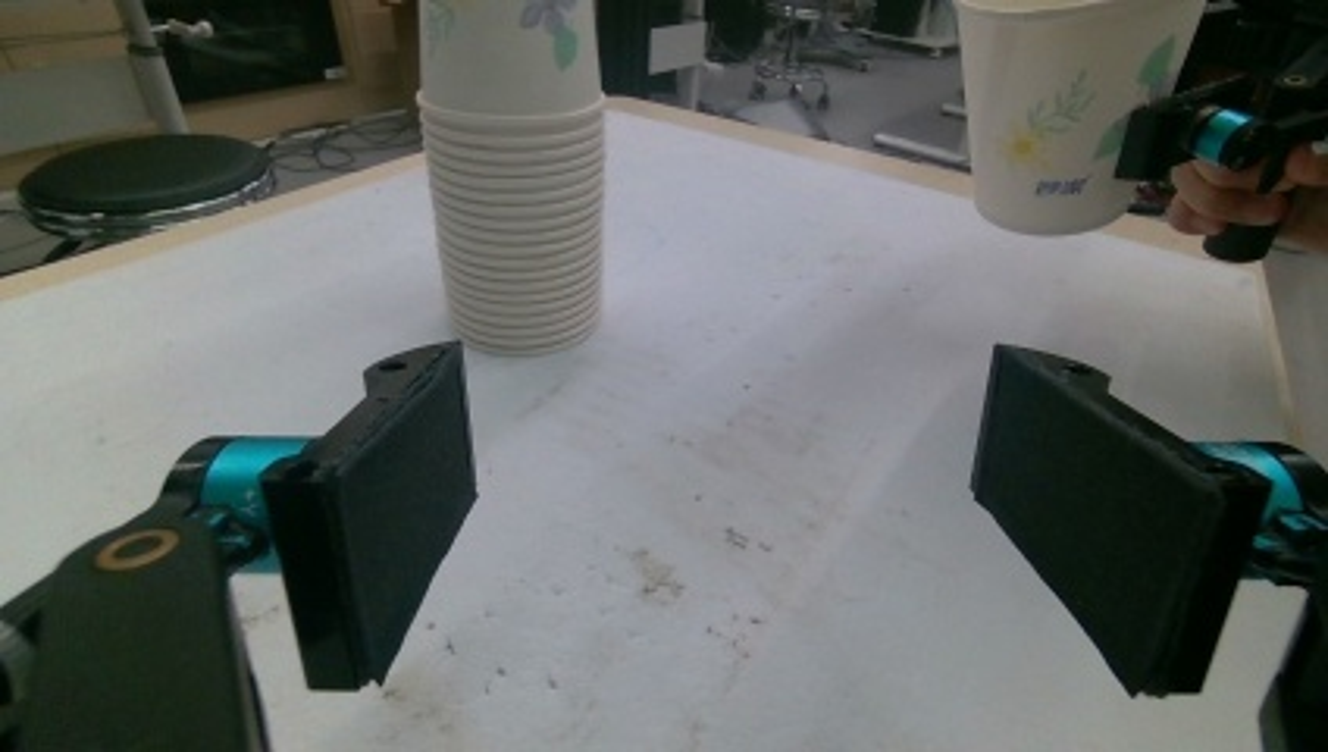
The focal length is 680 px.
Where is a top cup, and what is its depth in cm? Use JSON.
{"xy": [508, 51], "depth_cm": 23.1}
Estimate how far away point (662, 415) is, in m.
0.271
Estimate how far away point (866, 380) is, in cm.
29.7
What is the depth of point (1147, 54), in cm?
19.9
